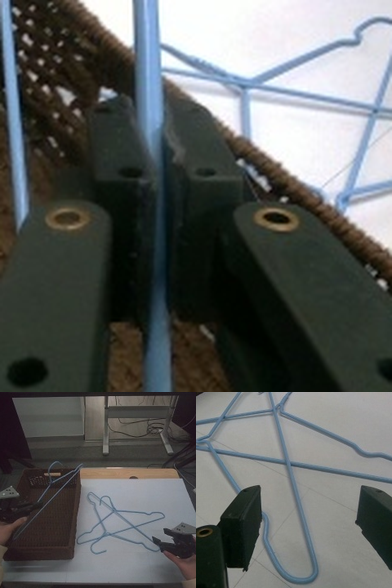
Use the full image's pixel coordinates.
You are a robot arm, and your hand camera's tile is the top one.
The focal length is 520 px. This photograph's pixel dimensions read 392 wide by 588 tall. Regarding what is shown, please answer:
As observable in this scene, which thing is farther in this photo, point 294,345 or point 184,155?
point 184,155

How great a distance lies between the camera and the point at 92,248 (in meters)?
0.072

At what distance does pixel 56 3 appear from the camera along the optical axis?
10.24 inches

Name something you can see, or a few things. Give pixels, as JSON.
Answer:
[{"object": "wire", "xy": [148, 44]}]

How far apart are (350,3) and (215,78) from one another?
0.715 ft

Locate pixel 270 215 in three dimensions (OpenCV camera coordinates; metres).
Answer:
(0.011, 0.003, 0.085)

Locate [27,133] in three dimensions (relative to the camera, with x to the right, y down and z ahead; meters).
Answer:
(-0.111, -0.041, 0.331)

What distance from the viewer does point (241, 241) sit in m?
0.080

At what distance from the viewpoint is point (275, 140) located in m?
0.403

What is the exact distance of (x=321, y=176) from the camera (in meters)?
0.395

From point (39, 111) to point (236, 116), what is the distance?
0.159 m

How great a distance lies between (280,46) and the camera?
479 mm

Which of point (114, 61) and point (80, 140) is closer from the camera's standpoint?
point (114, 61)

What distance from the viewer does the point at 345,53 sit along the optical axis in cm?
49.9

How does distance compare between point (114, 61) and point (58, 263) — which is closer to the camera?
point (58, 263)

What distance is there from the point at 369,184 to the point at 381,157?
0.108ft

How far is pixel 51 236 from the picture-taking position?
0.242 ft

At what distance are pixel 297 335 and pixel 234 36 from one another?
1.428 ft
